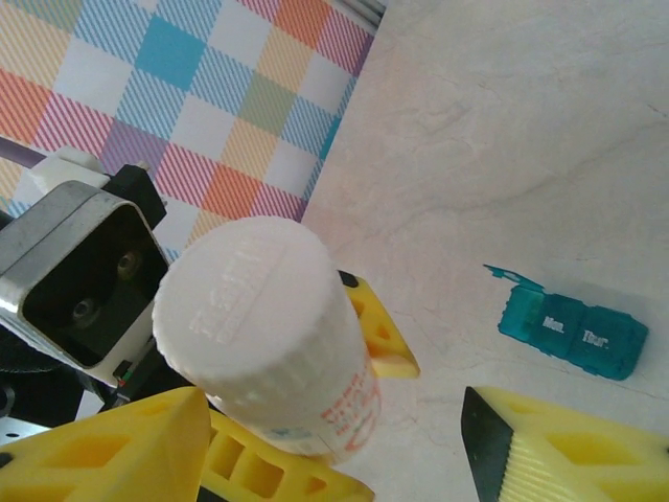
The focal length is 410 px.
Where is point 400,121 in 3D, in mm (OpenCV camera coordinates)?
(98, -180, 564)

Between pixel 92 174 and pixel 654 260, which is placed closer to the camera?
pixel 92 174

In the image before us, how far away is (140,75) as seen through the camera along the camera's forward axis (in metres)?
0.65

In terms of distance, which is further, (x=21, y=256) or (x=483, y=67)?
(x=483, y=67)

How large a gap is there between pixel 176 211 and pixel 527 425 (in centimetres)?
72.3

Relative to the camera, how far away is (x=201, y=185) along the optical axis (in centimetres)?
72.7

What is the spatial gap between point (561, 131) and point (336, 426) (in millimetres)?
339

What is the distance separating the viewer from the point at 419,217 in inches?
18.28

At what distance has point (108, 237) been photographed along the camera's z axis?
0.371ft

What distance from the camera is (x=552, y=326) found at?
10.70 inches

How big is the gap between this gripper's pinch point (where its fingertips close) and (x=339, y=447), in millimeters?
30

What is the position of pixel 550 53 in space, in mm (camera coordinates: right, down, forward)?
(205, -185, 378)

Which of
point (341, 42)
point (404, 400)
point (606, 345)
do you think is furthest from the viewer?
point (341, 42)

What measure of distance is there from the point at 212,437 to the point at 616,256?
279 mm

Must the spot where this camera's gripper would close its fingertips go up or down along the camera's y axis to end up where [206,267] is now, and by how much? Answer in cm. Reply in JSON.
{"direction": "up", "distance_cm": 3.2}

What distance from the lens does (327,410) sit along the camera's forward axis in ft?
0.32

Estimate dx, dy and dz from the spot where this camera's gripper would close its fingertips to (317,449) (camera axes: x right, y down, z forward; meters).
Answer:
(-0.005, 0.018, 0.018)

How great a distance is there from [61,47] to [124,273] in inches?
25.97

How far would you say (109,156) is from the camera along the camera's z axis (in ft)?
2.15

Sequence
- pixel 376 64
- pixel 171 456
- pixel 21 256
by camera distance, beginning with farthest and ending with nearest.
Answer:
pixel 376 64 > pixel 21 256 > pixel 171 456

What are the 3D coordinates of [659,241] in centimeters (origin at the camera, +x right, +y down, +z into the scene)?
(20.7, -0.7, 25.6)

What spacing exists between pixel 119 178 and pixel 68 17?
64.8 cm

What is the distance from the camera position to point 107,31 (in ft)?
2.04

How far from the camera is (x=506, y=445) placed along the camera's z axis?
0.07 metres

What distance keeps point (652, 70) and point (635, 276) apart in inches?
6.08

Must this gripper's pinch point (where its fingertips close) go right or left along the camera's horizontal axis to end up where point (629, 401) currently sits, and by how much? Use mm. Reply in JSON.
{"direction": "right", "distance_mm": 177}

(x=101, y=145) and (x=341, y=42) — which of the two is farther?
(x=341, y=42)
